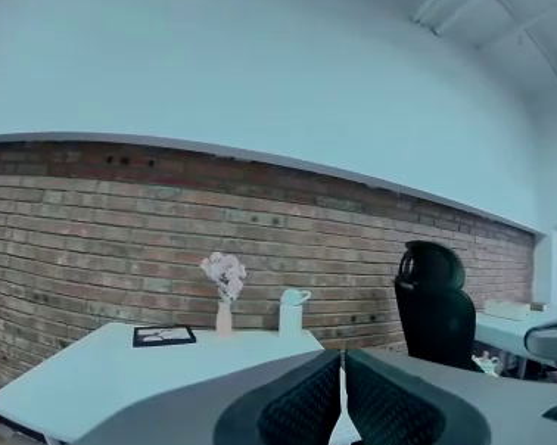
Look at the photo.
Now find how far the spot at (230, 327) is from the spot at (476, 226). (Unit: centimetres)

About 156.6 cm.

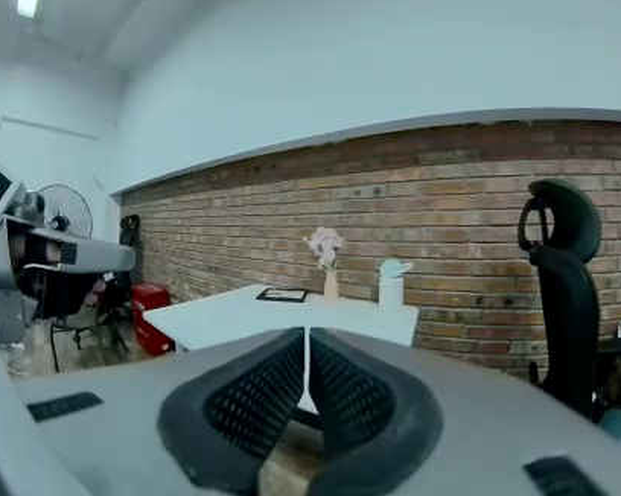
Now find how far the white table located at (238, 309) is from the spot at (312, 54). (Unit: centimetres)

About 110.9 cm.

